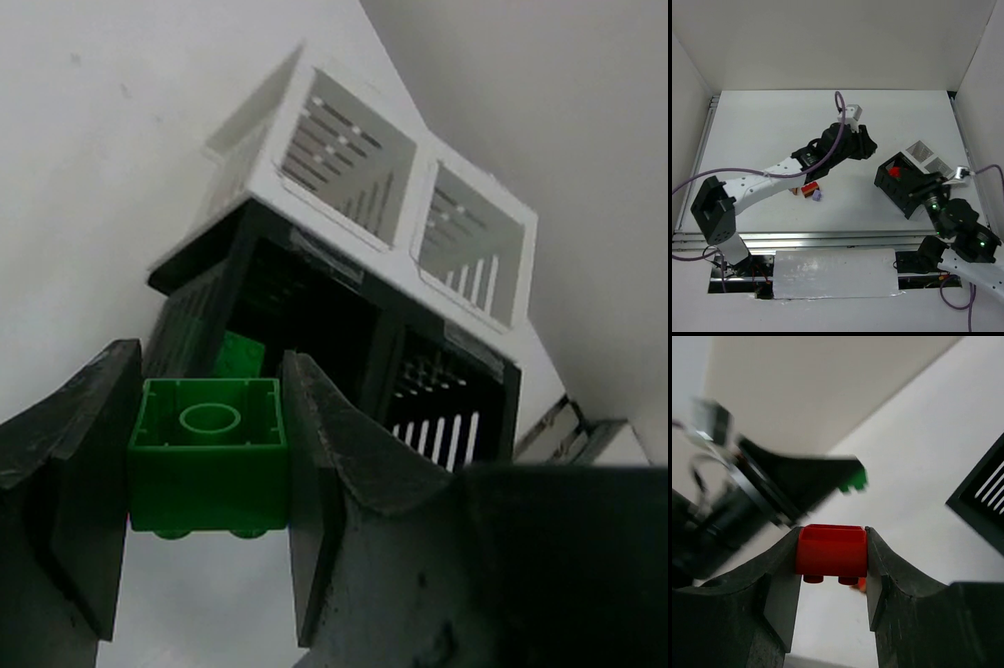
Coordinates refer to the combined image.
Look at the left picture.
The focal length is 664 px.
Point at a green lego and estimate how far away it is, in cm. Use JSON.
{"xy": [208, 453], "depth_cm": 12.5}
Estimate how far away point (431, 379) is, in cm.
37.5
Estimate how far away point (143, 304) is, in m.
0.409
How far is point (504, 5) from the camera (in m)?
0.547
